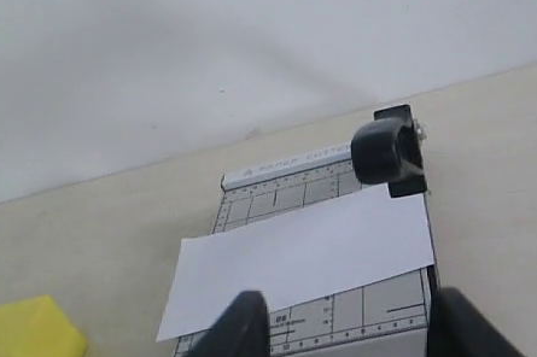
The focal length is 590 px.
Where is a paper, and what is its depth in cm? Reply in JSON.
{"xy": [359, 239], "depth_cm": 44.2}
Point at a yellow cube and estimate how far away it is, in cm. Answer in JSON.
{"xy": [27, 349], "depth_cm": 43.7}
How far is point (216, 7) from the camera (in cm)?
61.8
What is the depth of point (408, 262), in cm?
40.3
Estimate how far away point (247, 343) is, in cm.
9.5
